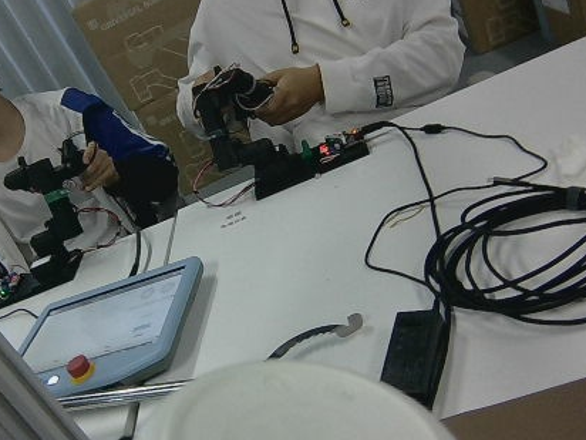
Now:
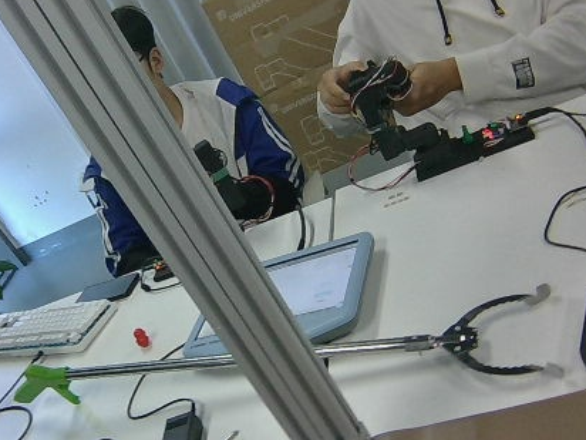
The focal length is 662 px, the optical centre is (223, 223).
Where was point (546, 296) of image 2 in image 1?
[359, 327]
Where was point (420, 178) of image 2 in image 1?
[259, 196]
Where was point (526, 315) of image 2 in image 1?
[337, 348]
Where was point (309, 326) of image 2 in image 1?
[120, 366]
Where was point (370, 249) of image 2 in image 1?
[197, 276]
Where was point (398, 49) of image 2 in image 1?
[246, 56]
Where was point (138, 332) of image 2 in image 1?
out of view
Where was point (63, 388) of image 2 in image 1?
out of view
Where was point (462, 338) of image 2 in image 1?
hidden
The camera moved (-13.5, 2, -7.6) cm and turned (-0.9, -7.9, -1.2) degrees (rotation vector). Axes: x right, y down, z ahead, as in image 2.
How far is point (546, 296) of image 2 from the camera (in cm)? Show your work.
Match in image 1: (359, 327)
Lens distortion: small
Without the rotation = (359, 327) rotated by (0.9, 7.9, 1.2) degrees = (455, 324)
Disparity in x = 455 - 546 = -91 px
Pixels from centre = 455 - 223 = 232 px
Depth = (focal length * move right - pixels from centre * move ahead) / disparity = (662 * (-13.5) - 232 * (-7.6)) / (-91) = (-8937 - (-1763.2)) / (-91) = -7173.8 / (-91) = 78.8 cm
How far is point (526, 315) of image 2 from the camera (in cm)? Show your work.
Match in image 1: (337, 348)
Lens distortion: small
Without the rotation = (337, 348) rotated by (0.9, 7.9, 1.2) degrees = (431, 345)
Disparity in x = 431 - 526 = -95 px
Pixels from centre = 431 - 223 = 208 px
Depth = (focal length * move right - pixels from centre * move ahead) / disparity = (662 * (-13.5) - 208 * (-7.6)) / (-95) = (-8937 - (-1580.8)) / (-95) = -7356.2 / (-95) = 77.4 cm
